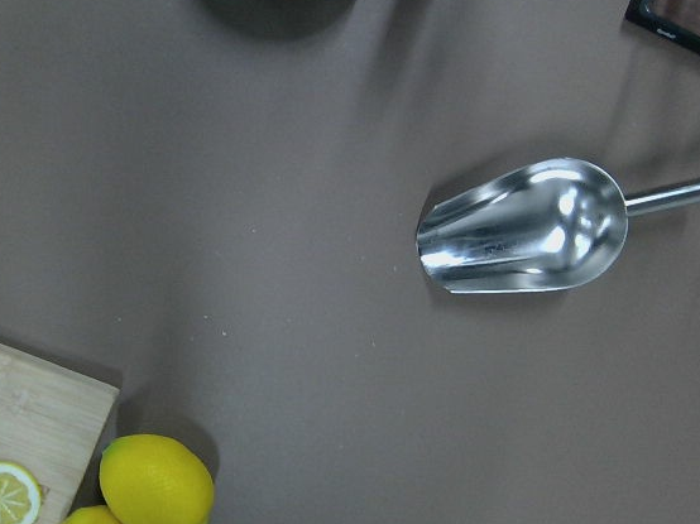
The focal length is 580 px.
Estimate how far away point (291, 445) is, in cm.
46.6
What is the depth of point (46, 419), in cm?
42.7
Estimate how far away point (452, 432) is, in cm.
47.9
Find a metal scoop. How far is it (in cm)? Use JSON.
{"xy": [545, 226], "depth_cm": 44.6}
